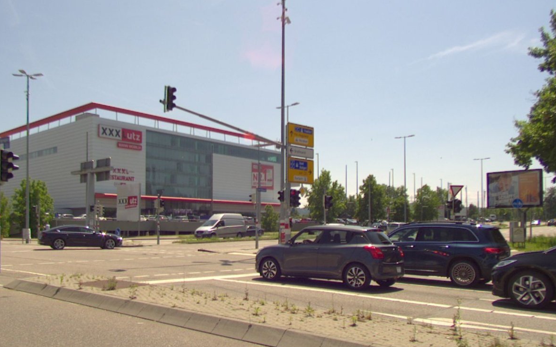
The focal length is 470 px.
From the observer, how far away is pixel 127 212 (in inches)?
2123

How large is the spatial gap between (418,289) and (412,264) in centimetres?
156

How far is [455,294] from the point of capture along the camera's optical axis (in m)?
10.8

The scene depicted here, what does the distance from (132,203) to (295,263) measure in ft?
148

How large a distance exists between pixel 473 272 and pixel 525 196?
28984 millimetres

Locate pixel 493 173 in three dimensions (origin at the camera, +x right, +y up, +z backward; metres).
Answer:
(16.72, -0.09, -39.30)

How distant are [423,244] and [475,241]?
129cm

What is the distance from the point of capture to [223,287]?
10309 mm

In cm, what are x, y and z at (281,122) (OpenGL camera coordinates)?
(12, 255, -2503)

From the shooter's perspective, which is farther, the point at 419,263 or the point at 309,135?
the point at 309,135

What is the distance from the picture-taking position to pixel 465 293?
428 inches

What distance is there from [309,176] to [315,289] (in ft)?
43.9

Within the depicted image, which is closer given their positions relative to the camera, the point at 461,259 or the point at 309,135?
the point at 461,259

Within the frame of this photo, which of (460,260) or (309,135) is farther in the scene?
(309,135)

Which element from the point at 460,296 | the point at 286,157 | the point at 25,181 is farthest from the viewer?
the point at 25,181

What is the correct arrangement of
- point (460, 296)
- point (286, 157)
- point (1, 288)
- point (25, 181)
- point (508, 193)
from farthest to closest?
point (25, 181)
point (508, 193)
point (286, 157)
point (460, 296)
point (1, 288)

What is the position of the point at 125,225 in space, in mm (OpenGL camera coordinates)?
(-20162, -6631, -60336)

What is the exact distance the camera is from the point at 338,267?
1104 cm

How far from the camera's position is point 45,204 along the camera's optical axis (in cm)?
6029

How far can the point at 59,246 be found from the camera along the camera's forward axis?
82.2 feet

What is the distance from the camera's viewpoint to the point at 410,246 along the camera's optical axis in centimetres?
1343

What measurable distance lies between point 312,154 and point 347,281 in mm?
13714

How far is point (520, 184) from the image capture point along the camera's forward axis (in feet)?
125
